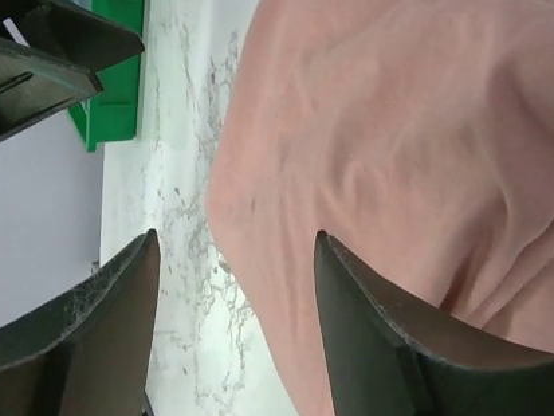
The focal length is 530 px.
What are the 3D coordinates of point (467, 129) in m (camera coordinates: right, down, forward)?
(0.054, -0.023, 0.152)

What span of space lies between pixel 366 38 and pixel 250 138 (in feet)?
0.367

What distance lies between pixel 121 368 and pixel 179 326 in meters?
0.465

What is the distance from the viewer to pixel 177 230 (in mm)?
530

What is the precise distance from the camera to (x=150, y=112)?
590 millimetres

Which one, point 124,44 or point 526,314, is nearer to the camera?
point 526,314

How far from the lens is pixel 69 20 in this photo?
0.302m

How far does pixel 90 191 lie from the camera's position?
907mm

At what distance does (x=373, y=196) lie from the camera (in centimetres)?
18.9

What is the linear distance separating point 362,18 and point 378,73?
3.3cm

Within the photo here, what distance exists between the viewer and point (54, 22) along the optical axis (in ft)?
0.999

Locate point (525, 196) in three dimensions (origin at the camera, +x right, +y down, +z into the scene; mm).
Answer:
(65, -3, 141)

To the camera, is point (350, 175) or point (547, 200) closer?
point (547, 200)

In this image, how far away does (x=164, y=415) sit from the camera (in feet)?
2.023

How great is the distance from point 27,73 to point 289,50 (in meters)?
0.135

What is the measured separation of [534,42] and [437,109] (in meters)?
0.034

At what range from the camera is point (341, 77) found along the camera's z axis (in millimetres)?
212

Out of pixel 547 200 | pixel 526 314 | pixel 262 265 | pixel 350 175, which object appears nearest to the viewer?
pixel 547 200

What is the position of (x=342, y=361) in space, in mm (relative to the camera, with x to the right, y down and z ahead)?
(13, 31, 111)

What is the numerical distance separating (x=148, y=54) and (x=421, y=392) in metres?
0.578

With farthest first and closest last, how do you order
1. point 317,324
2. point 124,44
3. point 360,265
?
1. point 124,44
2. point 317,324
3. point 360,265

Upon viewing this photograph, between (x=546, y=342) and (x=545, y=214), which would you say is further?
(x=546, y=342)

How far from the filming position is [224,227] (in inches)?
12.82
